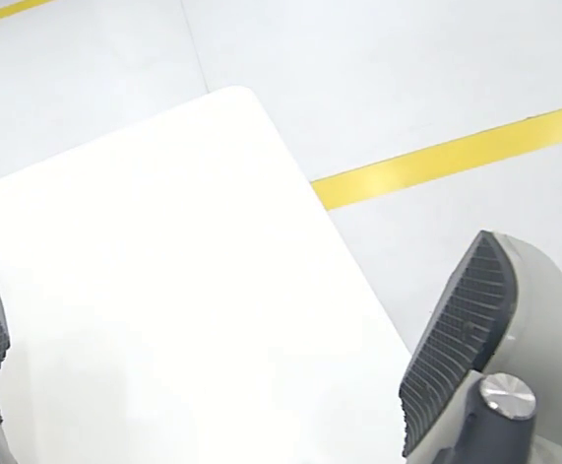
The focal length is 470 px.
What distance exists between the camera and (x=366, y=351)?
36.1 cm

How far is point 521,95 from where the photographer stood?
1296 millimetres

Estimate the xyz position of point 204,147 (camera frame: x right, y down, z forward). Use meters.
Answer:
(-0.077, -0.079, 0.481)

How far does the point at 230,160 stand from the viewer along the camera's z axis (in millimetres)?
469

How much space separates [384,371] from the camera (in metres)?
0.352

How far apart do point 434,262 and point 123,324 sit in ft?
2.640

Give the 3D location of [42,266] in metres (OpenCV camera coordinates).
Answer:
(-0.222, 0.039, 0.427)

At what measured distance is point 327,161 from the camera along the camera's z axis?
1244mm

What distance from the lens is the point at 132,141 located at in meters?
0.498

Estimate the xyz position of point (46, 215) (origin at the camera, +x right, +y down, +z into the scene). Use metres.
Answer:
(-0.235, -0.010, 0.458)

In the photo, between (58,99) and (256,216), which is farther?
(58,99)

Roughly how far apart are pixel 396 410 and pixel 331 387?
4.4cm

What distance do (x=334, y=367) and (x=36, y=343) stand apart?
245 millimetres

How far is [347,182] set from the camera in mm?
1203

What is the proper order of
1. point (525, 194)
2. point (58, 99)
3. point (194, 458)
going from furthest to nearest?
1. point (58, 99)
2. point (525, 194)
3. point (194, 458)

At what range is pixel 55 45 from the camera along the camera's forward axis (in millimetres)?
1685

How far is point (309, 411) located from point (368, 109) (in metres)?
1.106

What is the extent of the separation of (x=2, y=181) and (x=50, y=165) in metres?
0.057

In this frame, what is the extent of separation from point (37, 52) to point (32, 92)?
0.780ft

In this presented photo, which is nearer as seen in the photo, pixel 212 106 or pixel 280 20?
pixel 212 106

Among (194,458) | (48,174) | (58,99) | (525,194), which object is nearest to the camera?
(194,458)

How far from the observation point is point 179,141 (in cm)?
48.9
